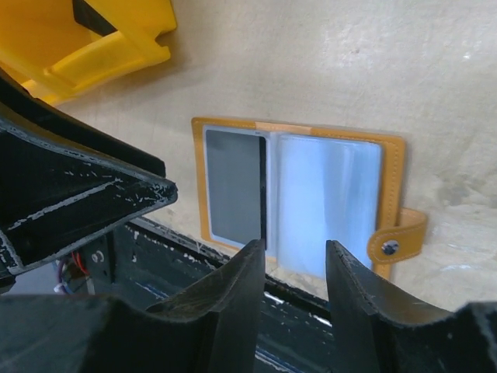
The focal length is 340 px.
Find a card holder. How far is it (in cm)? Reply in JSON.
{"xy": [318, 162], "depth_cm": 21.2}
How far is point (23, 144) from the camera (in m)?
0.141
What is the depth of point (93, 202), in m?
0.167
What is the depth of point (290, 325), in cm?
26.8
